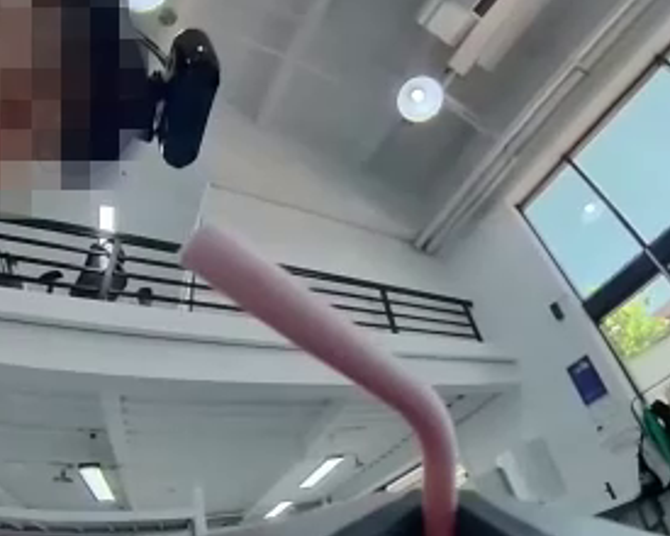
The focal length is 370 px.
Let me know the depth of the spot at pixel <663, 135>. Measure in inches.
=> 108.4 in
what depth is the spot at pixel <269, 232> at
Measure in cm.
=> 417.4 cm
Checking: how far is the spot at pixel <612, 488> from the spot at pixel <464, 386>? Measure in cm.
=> 172.5 cm
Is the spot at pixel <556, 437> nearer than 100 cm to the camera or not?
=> No
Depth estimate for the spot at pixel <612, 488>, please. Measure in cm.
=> 225.6 cm
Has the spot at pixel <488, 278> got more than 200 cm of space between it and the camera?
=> Yes
